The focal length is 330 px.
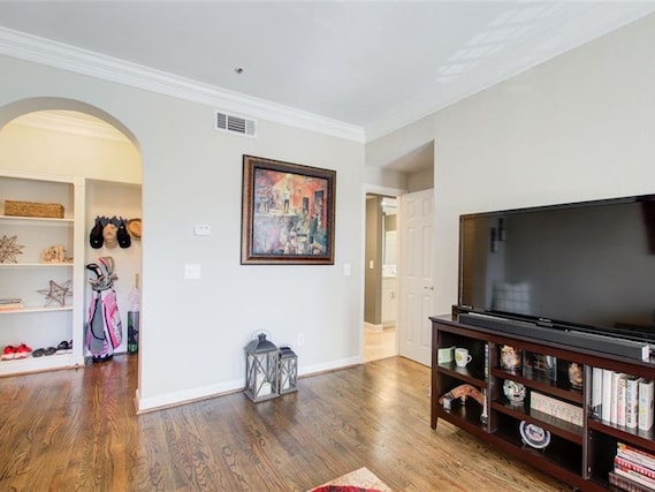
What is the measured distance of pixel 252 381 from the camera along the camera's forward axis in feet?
9.68

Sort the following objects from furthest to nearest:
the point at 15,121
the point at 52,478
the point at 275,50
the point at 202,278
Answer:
the point at 15,121 > the point at 202,278 > the point at 275,50 > the point at 52,478

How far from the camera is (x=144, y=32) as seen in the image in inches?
88.2

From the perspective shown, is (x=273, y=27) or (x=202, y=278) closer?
(x=273, y=27)

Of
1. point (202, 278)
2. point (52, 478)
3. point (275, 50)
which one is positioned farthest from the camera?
point (202, 278)

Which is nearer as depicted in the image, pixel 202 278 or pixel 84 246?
pixel 202 278

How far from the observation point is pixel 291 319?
11.4 feet

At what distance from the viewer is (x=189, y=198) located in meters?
2.91

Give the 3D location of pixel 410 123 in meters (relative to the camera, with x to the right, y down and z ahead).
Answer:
(0.85, -1.25, 3.34)

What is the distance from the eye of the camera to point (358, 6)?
195 centimetres

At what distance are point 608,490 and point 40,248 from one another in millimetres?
5248

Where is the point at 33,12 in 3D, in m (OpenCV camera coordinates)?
(-1.83, -1.46, 2.06)

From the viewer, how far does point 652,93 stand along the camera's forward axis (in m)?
1.78

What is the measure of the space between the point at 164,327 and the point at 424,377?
261 cm

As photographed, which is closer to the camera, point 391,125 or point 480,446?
point 480,446

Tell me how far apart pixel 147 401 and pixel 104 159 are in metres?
2.81

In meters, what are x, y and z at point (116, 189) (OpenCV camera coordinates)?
(-2.69, -0.72, 4.21)

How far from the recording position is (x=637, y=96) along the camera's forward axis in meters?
1.84

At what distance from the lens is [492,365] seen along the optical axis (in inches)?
81.7

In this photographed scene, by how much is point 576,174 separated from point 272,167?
2497mm

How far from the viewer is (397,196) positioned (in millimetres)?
4251

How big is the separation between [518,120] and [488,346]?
1.65 metres

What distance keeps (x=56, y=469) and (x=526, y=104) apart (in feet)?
12.8
